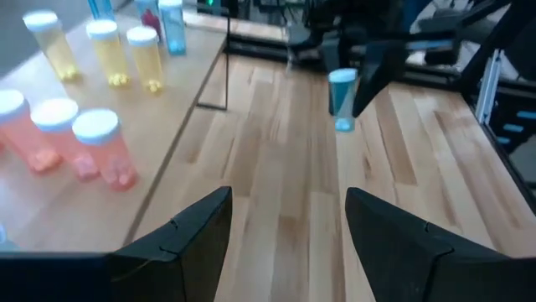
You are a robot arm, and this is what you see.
Pulled directly away from the camera, would the cap near (95, 125) lead the way ahead of the yellow bottle near (42, 21)?
(A) no
(B) yes
A

Cropping in from just one edge, from which edge, top or bottom, would the yellow bottle near (42, 21) survive longer than the cap near (95, 125)?
(A) bottom
(B) top
A

If you stood opposite the camera facing the lens, which side is the yellow bottle near (42, 21) on, right or left?
(A) left
(B) right
B

